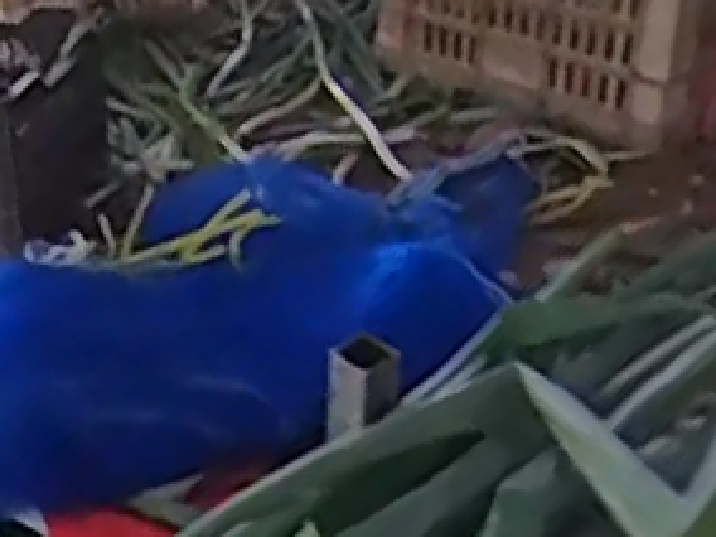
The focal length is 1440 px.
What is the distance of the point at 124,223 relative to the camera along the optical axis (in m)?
1.688

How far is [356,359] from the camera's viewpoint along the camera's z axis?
2.357ft

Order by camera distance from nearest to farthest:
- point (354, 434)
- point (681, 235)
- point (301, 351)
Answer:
1. point (354, 434)
2. point (301, 351)
3. point (681, 235)

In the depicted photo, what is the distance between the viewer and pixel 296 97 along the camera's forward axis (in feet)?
7.084

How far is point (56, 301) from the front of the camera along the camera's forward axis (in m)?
1.412

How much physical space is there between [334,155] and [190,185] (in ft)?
0.849

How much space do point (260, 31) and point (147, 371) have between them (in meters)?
1.050

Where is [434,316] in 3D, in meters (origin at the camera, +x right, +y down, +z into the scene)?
(0.079, 0.051, 1.548)

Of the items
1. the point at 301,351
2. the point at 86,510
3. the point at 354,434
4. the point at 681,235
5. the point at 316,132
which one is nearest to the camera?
the point at 354,434

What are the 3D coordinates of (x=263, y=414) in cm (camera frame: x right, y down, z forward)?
(-9.7, 15.2, 149.7)

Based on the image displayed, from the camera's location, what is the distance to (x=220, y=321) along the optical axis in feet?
4.991

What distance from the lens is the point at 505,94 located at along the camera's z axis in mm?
2169

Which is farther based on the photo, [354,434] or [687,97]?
[687,97]

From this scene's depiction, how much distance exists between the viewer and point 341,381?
732 millimetres

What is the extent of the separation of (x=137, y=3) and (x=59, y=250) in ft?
3.090

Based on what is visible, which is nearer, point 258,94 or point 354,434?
point 354,434

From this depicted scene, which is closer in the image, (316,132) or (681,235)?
(681,235)

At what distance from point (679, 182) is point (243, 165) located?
560mm

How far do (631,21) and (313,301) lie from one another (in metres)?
0.694

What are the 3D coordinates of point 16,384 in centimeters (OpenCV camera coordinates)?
(-32.0, 10.8, 132.5)

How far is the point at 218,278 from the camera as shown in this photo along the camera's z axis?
1.551 meters

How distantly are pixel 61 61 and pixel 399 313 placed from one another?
0.510 metres

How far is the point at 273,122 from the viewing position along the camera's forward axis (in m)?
2.123
